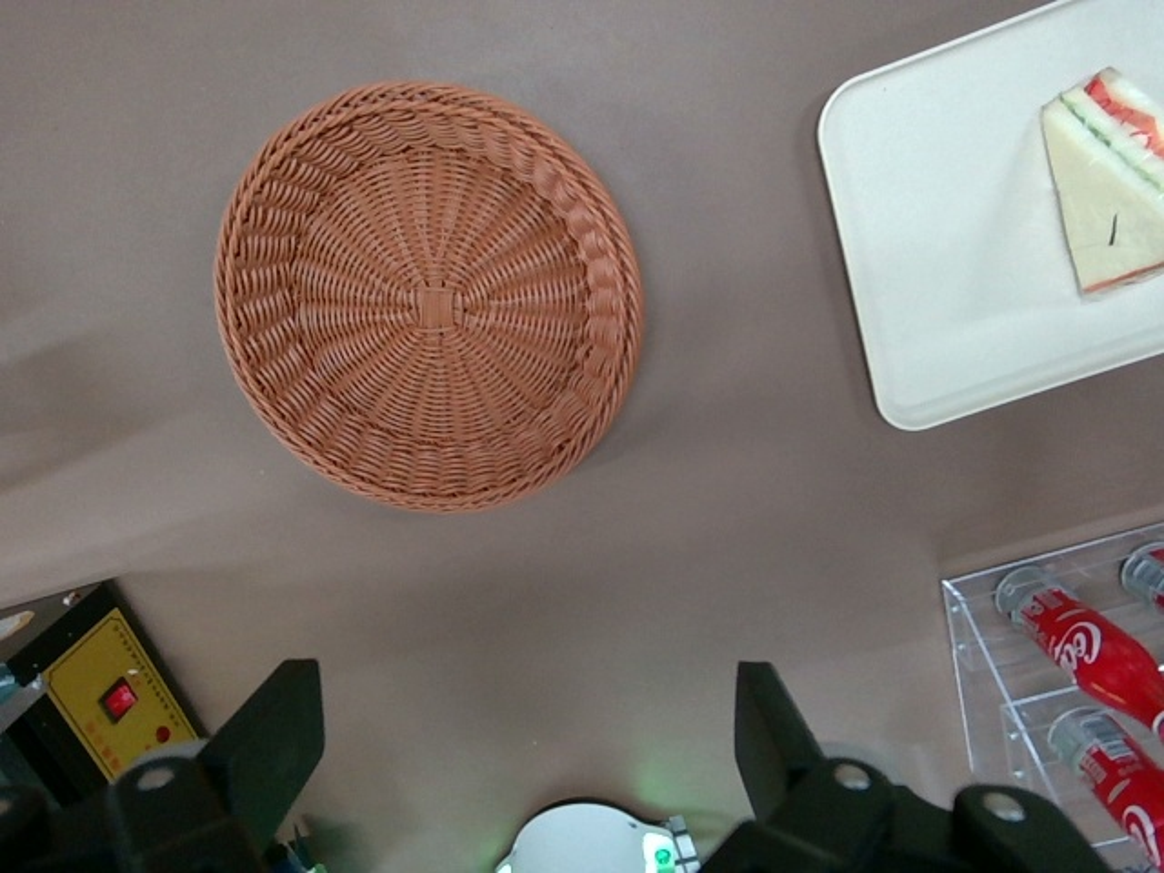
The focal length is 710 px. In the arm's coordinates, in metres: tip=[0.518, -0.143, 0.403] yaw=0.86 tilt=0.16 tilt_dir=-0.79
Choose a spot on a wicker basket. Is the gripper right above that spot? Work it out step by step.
Wicker basket: at (426, 273)
Spot straight below the gripper: (573, 353)
Offset right in the image: about -0.105 m
Offset up in the image: about 0.060 m
Image right, in the arm's axes = (cos(yaw), sin(yaw)) = (cos(0.86), sin(0.86)) = (0.652, 0.758)
Image up, in the arm's axes = (-sin(yaw), cos(yaw)) = (-0.758, 0.652)
Move = offset right * image right + offset up * image up = -0.105 * (0.652, 0.758) + 0.060 * (-0.758, 0.652) = (-0.114, -0.040) m
New position = tip + move = (0.518, -0.143) + (-0.114, -0.040) = (0.404, -0.183) m
Length of the move = sqrt((-0.114)^2 + (-0.040)^2) = 0.121 m
Lined up (within 0.02 m)? 0.121 >= 0.02, so no
